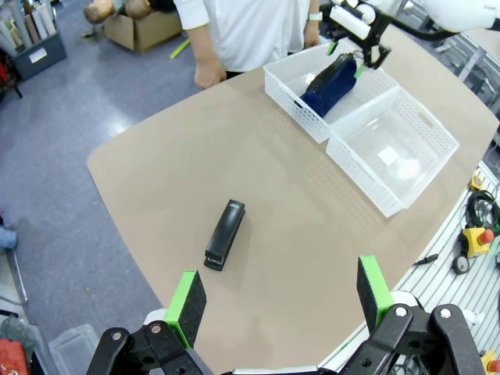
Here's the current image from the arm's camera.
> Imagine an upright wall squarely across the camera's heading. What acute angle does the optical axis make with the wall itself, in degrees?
around 28 degrees
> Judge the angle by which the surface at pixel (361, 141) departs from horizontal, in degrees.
around 0 degrees
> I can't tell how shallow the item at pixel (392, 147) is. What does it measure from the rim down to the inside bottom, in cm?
around 7.2 cm
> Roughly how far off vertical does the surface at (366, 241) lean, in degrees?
around 90 degrees
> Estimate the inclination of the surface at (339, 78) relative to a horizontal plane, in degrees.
around 75 degrees
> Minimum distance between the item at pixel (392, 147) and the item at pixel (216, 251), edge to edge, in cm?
around 21.6 cm
